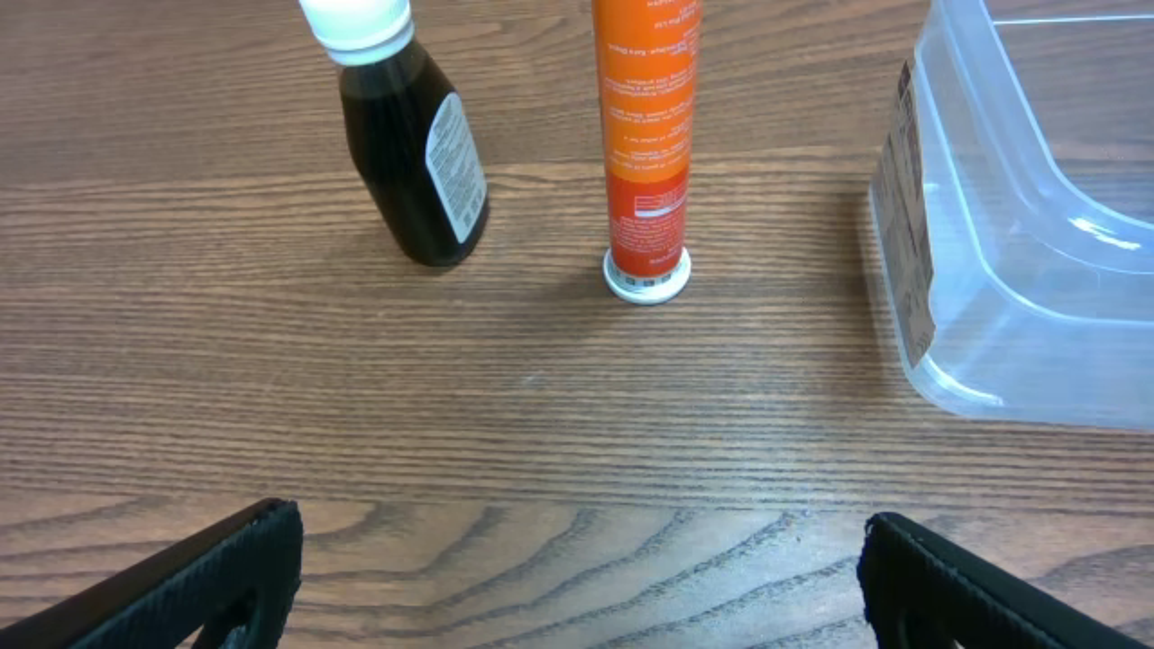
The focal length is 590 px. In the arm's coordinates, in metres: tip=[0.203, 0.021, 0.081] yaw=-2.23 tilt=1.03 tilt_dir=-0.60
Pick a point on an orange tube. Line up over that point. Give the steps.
Orange tube: at (646, 29)
Where the gripper would land: (603, 610)
Gap right in the picture ≈ 0.017 m
Gap up in the picture ≈ 0.110 m
Picture right, in the arm's axes = (cos(yaw), sin(yaw)) = (cos(-2.23), sin(-2.23)) = (-0.612, -0.790)
Picture up, in the arm's axes = (-sin(yaw), cos(yaw)) = (0.790, -0.612)
Move = gap right * picture right + gap up * picture up = 0.017 * (-0.612, -0.790) + 0.110 * (0.790, -0.612) = (0.076, -0.081) m
Goal = tip + move = (0.203, 0.021) + (0.076, -0.081) = (0.279, -0.060) m
Length of the move = sqrt(0.076^2 + (-0.081)^2) = 0.111 m
Already lined up (within 0.02 m)? 0.111 >= 0.02, so no
